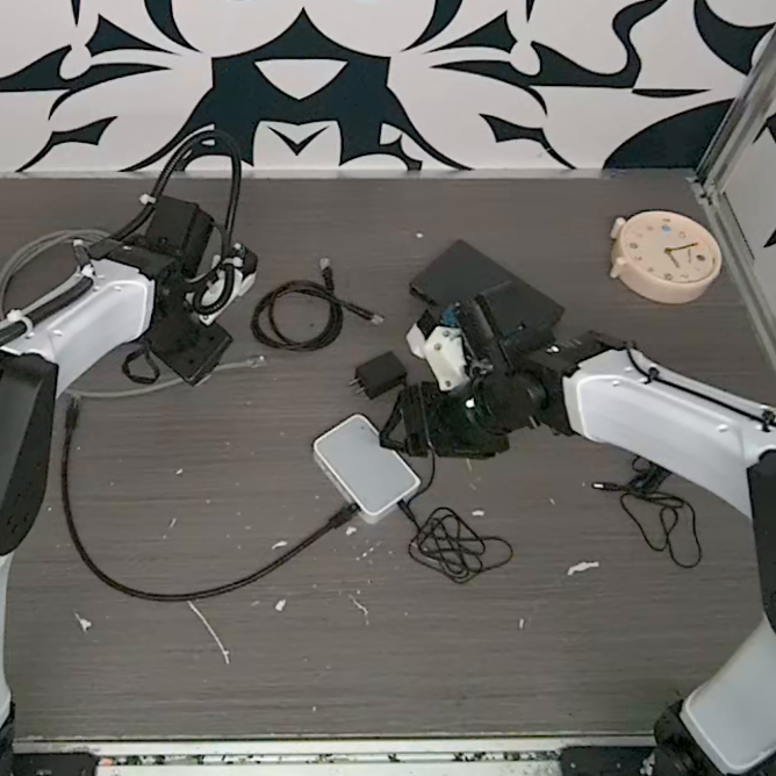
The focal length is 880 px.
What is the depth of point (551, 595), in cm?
87.3
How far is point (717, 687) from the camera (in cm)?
62.2
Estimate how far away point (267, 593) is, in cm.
87.4
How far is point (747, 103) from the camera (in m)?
1.179
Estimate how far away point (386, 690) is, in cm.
82.1
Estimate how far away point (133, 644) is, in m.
0.845
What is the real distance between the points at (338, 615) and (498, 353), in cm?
31.8
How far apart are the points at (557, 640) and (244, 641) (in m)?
0.300
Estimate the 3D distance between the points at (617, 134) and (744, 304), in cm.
28.8
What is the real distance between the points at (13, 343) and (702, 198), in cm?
105.7
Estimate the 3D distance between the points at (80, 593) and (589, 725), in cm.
49.4
